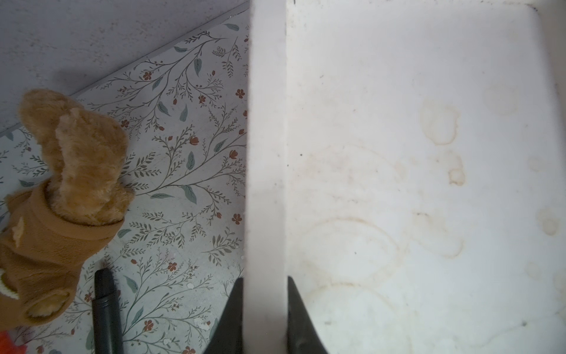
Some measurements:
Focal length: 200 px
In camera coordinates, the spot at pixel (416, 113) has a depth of 111 millimeters.
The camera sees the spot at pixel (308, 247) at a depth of 105 millimeters.
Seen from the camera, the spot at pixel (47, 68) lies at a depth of 316 millimeters.
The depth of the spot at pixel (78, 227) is 249 millimeters.
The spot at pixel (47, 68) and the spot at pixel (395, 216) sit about 509 millimeters from each other.
